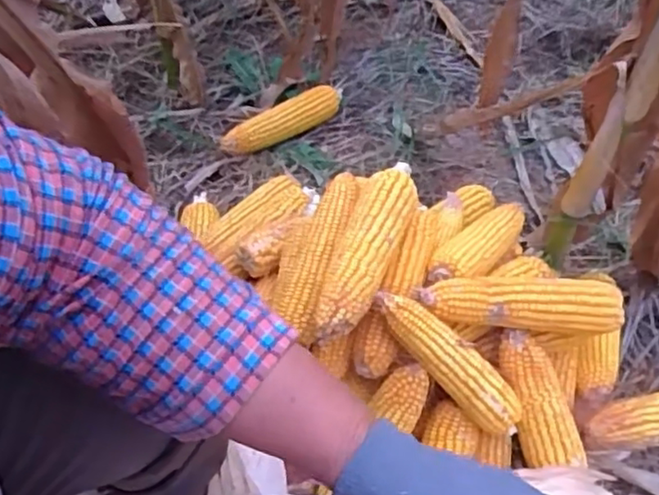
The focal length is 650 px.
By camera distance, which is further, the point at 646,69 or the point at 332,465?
the point at 646,69

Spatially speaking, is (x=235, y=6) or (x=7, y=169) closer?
(x=7, y=169)

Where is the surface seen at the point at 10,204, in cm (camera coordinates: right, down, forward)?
(-14.3, -1.9, 29.7)

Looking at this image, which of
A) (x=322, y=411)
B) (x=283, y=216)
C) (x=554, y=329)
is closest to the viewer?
(x=322, y=411)

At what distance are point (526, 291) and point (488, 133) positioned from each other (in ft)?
1.631

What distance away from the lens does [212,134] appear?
3.622ft

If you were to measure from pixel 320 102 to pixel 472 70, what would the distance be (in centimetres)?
31.8

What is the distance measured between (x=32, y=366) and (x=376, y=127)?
83.9 centimetres

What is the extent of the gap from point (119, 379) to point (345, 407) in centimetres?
11.9

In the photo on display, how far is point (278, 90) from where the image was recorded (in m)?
1.132

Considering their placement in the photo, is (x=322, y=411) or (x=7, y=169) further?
(x=322, y=411)

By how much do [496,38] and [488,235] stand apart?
0.821ft

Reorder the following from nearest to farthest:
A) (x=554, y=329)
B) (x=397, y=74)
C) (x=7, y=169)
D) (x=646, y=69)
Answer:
(x=7, y=169) < (x=646, y=69) < (x=554, y=329) < (x=397, y=74)

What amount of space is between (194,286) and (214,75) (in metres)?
0.942

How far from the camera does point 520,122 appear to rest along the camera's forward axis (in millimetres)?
1122

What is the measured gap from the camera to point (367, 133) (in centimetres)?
111.4

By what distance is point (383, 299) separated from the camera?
67.7cm

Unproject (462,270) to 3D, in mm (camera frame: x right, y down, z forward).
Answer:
(151, 25, 731)

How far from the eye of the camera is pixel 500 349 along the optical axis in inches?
28.48

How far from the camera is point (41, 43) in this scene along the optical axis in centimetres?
48.0

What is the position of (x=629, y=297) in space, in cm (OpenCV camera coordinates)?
(42.9, 7.1, 91.7)

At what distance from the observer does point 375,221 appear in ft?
2.271

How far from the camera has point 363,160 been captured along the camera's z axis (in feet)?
3.509
